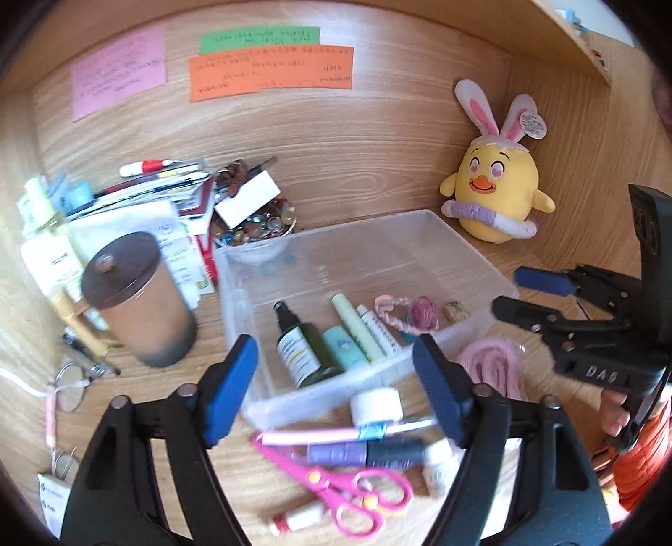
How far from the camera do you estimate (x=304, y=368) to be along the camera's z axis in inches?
7.42

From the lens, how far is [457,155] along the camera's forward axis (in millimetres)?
406

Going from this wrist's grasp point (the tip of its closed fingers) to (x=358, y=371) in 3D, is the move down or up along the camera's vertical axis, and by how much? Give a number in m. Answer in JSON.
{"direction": "down", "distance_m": 0.028}

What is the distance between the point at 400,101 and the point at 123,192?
0.379 metres

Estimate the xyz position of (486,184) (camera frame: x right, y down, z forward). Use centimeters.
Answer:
(22.9, -13.3, 32.8)

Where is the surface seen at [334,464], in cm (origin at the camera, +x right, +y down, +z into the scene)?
(-0.1, 14.3, 15.3)

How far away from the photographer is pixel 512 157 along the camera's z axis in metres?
0.296

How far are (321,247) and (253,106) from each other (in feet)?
0.659

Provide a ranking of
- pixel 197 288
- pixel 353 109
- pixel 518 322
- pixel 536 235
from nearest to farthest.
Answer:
pixel 518 322
pixel 197 288
pixel 353 109
pixel 536 235

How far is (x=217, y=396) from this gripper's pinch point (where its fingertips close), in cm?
7.1

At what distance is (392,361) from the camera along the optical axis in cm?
16.1

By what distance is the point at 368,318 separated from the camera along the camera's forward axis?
0.834ft

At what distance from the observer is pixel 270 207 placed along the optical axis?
314 mm

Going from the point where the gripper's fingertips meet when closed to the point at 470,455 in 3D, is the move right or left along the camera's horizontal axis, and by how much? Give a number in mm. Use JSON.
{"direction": "right", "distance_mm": 33}

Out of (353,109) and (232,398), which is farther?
(353,109)

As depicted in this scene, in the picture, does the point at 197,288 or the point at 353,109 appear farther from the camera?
the point at 353,109

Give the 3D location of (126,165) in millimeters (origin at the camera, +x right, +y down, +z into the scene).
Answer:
(-278, -142, 235)

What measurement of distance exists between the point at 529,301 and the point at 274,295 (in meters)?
0.353

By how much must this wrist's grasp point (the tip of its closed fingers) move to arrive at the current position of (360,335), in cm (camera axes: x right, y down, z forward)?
(2.3, 2.6, 10.9)

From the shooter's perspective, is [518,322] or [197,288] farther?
[197,288]

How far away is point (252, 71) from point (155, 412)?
1.105 feet

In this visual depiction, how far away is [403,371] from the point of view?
20.5cm

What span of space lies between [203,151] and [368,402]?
33.7 centimetres

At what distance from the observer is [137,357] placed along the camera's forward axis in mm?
192

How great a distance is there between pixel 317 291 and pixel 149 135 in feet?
0.982

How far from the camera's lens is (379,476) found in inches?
6.19

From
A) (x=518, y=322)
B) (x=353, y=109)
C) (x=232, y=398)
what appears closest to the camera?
(x=232, y=398)
